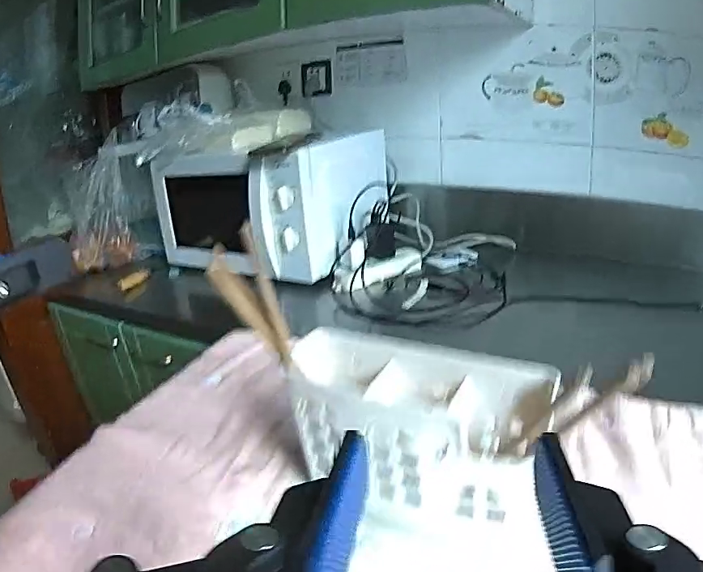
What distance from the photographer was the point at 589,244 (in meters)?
0.951

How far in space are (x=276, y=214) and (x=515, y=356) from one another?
483 millimetres

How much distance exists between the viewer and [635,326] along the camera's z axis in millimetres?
658

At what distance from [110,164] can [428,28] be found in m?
0.850

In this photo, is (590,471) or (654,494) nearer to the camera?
(654,494)

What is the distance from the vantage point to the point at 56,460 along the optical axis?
1.321 m

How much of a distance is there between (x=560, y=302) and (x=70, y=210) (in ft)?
4.321

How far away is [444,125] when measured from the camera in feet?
3.426

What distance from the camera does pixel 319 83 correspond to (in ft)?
3.792

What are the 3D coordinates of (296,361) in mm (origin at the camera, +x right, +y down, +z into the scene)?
(-43, 58, 382)

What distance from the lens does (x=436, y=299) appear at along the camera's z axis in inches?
32.38

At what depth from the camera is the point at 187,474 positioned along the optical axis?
463 mm

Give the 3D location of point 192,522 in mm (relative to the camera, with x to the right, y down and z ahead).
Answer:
(-153, 207, 402)

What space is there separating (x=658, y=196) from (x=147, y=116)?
1256 mm

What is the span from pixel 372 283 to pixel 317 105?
534mm

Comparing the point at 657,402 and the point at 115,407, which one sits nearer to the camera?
the point at 657,402

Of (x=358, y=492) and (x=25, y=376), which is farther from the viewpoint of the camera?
(x=25, y=376)

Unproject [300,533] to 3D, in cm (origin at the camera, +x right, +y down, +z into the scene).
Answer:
(-1.1, 4.4, 8.2)

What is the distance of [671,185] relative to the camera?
83.5 centimetres

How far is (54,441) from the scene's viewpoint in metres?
1.248

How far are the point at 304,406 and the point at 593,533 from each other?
307mm

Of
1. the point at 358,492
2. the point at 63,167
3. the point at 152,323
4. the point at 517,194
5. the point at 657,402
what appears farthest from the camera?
the point at 63,167

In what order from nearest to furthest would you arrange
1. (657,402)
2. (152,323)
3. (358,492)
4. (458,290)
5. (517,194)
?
(358,492), (657,402), (458,290), (152,323), (517,194)
